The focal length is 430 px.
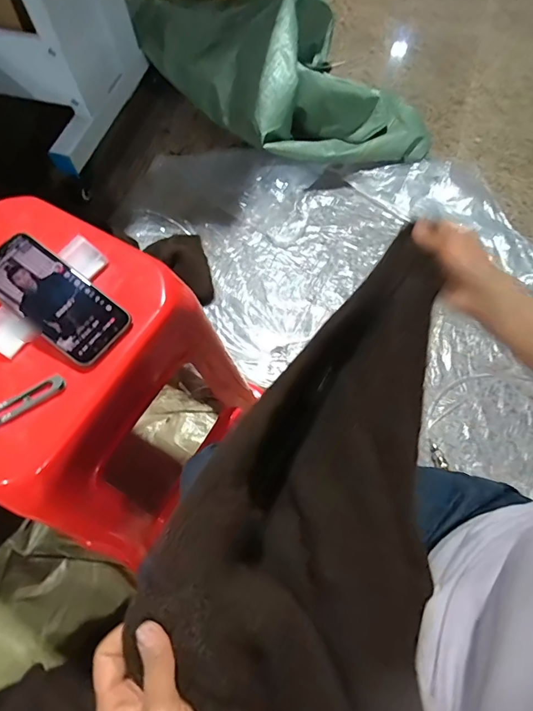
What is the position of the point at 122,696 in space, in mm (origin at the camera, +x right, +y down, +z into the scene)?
(-96, 227, 287)

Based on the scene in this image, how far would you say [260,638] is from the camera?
328 millimetres

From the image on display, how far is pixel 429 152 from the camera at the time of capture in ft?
3.96

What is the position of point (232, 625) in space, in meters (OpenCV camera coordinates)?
(-0.025, 0.200, 0.321)

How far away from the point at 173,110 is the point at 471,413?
1.18m

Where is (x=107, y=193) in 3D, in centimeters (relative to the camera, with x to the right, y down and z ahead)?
(-44.1, -45.0, 120.2)

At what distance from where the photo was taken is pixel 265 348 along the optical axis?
3.333ft

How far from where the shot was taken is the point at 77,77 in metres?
1.05

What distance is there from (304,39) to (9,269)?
1304mm

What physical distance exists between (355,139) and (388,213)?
0.25 m

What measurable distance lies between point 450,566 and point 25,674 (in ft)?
2.57

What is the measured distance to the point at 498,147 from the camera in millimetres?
1281

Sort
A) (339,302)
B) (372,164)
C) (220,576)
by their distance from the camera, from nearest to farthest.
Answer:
(220,576) → (339,302) → (372,164)

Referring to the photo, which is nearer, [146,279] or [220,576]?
[220,576]

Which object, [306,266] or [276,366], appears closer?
[276,366]

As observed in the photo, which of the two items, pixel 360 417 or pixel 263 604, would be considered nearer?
pixel 263 604

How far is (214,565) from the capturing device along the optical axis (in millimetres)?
335

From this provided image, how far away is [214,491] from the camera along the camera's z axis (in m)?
0.35

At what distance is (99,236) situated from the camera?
53.0 centimetres

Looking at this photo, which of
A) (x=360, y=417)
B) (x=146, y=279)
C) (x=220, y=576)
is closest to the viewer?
(x=220, y=576)

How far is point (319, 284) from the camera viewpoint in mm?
1091

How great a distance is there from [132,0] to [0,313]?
4.672 feet

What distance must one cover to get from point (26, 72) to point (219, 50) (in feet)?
1.65
